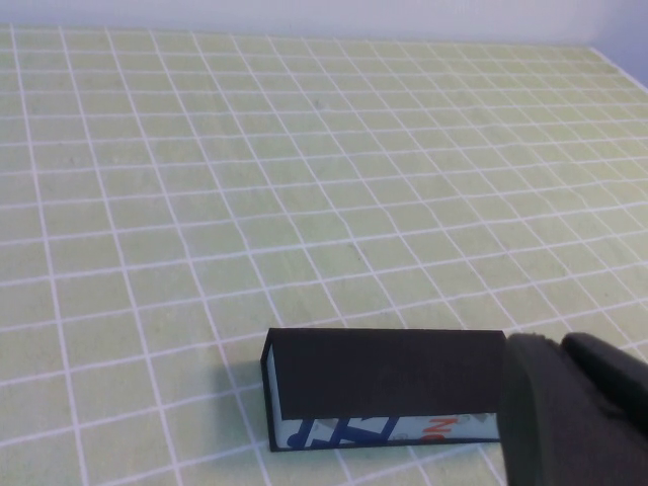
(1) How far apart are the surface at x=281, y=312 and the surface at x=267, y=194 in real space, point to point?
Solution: Roughly 13.8 cm
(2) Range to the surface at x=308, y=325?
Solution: Roughly 45.3 cm
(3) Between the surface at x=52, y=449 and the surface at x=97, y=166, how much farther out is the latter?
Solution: Roughly 18.4 cm
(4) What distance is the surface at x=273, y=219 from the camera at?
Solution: Roughly 53.1 cm
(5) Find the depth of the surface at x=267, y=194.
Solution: Roughly 55.4 cm
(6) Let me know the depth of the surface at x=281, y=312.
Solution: Roughly 45.8 cm
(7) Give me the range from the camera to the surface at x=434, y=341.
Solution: Roughly 40.1 cm
